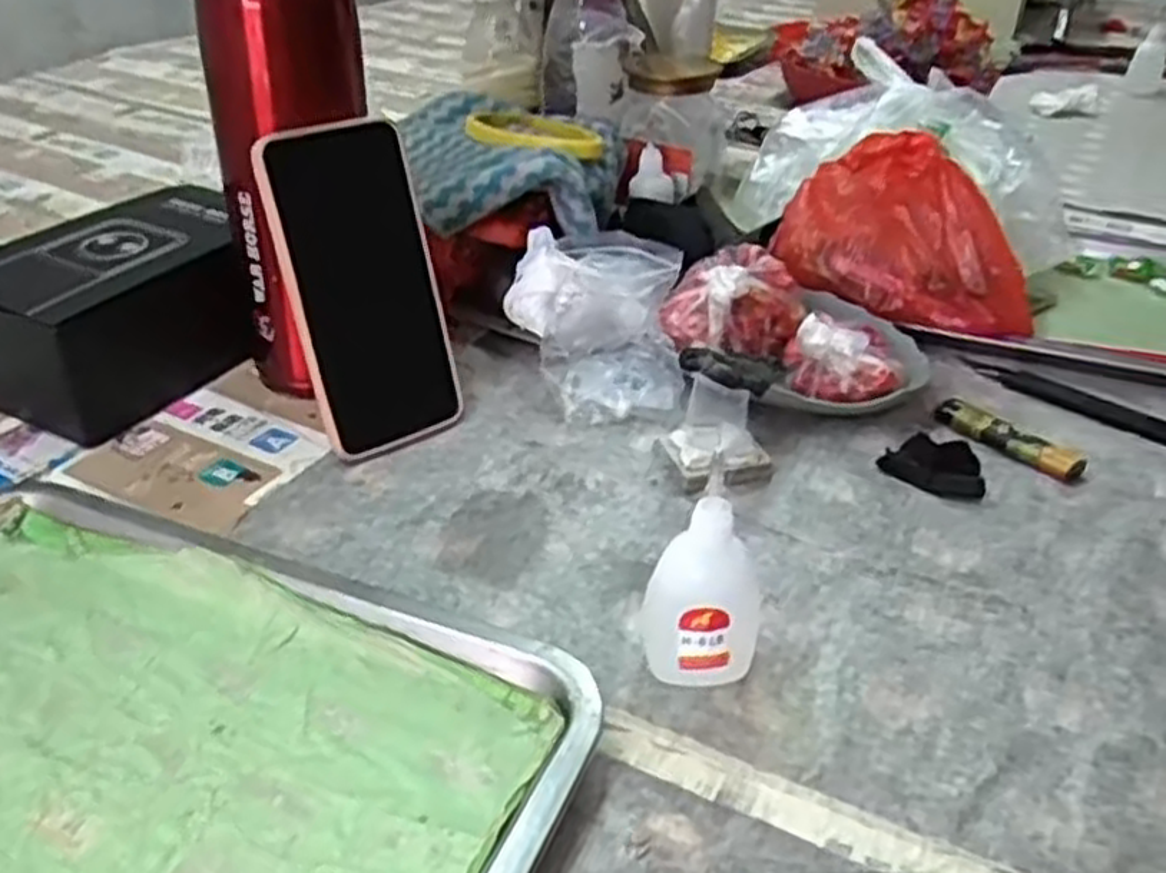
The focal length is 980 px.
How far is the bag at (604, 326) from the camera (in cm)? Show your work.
Edges: (596, 233), (596, 424)
Actual size parallel to the image plane: about 11.3 cm
Size in pixels = 424 - 233 = 191 px
Depth = focal length * actual size / size in pixels = 980 * 11.3 / 191 = 58.0 cm
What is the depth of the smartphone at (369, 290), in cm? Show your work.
Edges: (317, 125), (402, 447)
Actual size parallel to the image plane: about 17.1 cm
Size in pixels = sqrt((402 - 317)^2 + (447 - 125)^2) = 333 px
Depth = focal length * actual size / size in pixels = 980 * 17.1 / 333 = 50.3 cm
